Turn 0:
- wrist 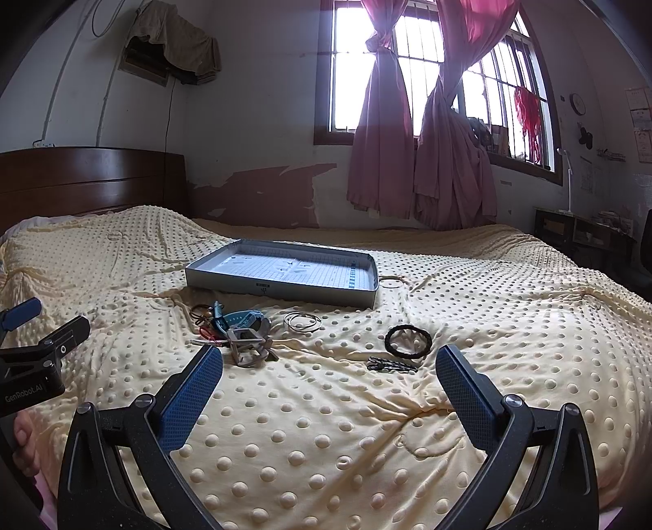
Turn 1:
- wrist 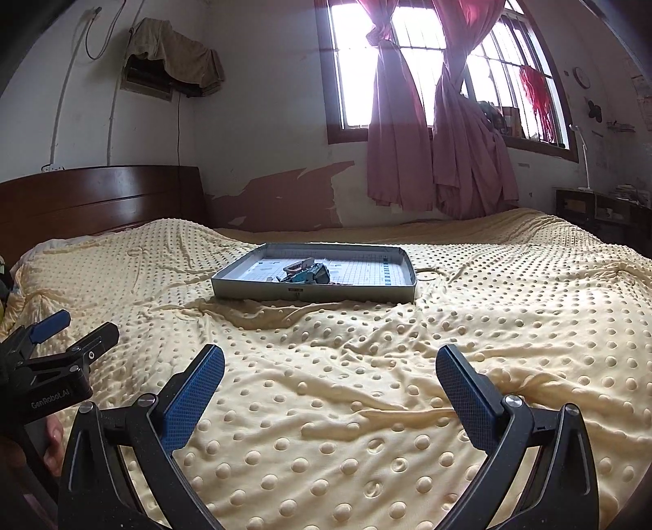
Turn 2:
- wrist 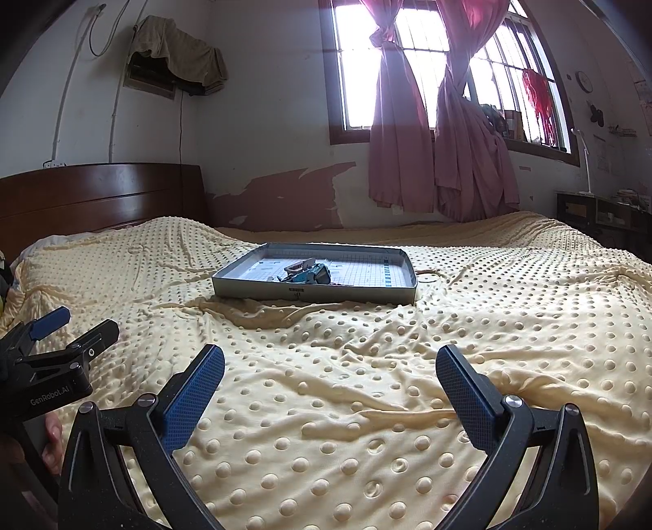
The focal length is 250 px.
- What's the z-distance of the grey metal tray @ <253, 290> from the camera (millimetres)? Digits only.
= 403
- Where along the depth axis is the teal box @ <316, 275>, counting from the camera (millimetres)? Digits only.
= 384
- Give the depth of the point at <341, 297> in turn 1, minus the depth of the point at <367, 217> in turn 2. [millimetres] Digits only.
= -992
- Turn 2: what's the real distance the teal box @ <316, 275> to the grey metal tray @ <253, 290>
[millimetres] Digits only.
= 111
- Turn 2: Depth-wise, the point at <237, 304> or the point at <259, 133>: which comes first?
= point at <237, 304>
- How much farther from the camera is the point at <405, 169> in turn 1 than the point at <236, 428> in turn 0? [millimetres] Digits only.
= 1017
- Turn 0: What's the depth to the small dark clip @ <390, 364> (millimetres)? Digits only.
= 256
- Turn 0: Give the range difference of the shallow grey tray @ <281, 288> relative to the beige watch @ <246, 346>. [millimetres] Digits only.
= 138
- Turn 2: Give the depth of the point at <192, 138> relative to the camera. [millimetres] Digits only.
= 1275
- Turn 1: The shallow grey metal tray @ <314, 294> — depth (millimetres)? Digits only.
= 380
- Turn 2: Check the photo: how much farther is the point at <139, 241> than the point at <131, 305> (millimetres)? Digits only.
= 228
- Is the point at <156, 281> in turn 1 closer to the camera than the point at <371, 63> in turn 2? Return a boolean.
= True
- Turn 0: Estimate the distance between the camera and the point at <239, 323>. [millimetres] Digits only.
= 300
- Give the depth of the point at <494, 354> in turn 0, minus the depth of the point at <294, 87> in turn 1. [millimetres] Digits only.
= -985
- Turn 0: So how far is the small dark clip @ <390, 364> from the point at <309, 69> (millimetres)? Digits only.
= 1617
